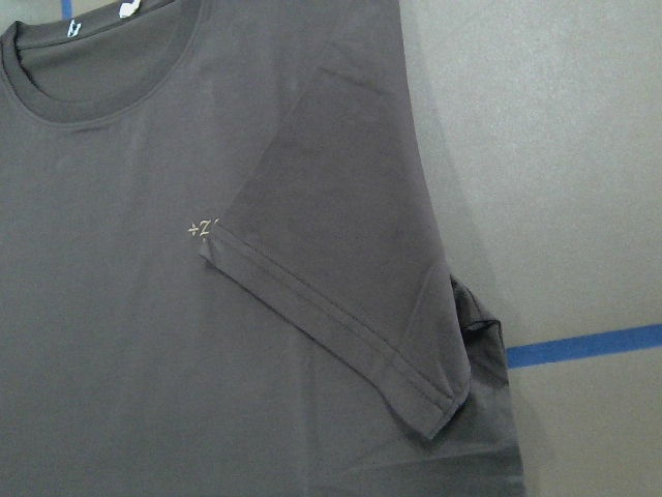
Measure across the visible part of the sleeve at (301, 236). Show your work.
Physical size ≈ 14.3 cm
Edge pixels: (203, 256), (433, 211)
Size in pixels = sqrt((433 - 203)^2 + (256 - 211)^2) = 234 px
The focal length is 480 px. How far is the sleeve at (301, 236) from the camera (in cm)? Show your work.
Distance from the camera = focal length * physical size / size in pixels = 480 * 14.3 / 234 = 29.3 cm
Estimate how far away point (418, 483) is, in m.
0.23
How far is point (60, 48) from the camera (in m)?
0.38
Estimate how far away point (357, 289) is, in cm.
26.3
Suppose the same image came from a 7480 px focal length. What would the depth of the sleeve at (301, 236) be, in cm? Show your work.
Distance from the camera = focal length * physical size / size in pixels = 7480 * 14.3 / 234 = 457.1 cm
